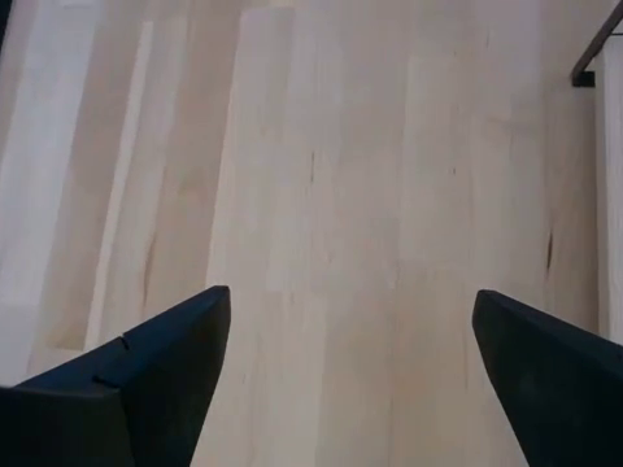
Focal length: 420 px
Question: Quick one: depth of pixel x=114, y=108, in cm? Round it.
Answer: 36

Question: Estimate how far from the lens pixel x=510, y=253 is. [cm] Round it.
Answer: 28

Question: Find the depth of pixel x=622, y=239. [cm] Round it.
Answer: 23

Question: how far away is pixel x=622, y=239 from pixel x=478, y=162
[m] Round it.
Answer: 0.10

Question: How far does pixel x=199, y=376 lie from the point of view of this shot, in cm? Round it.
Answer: 8

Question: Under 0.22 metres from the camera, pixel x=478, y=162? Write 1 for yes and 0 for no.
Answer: 0

